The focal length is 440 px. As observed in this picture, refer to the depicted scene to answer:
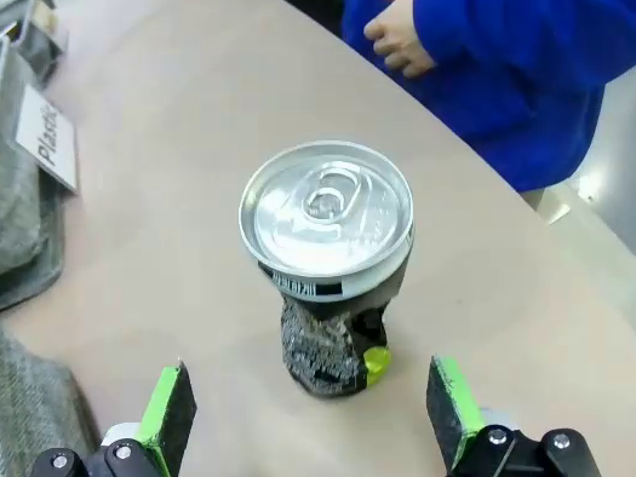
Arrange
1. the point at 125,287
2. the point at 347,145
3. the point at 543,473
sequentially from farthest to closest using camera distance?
1. the point at 125,287
2. the point at 347,145
3. the point at 543,473

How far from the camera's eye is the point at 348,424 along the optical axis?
21.5cm

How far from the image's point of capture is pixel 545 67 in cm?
31.8

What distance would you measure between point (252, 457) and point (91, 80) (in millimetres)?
471

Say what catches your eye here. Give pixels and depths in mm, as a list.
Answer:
- dark can [327,262]: 128 mm

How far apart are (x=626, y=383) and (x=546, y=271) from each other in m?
0.09

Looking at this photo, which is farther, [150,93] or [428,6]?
[150,93]

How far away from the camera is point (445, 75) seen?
406mm

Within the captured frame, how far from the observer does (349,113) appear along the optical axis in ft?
1.23

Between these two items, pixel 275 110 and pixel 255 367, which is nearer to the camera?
pixel 255 367

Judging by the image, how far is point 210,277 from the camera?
0.28 meters

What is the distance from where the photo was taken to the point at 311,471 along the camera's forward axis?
20.0 cm

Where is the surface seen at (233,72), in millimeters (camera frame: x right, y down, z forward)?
(-88, -176, 435)

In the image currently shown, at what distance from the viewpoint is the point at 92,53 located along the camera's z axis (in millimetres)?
518

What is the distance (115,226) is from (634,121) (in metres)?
2.06

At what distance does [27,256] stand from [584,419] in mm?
369

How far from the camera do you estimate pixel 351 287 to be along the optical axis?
0.13 metres

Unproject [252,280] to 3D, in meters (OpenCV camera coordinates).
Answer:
(-0.041, 0.026, 0.274)
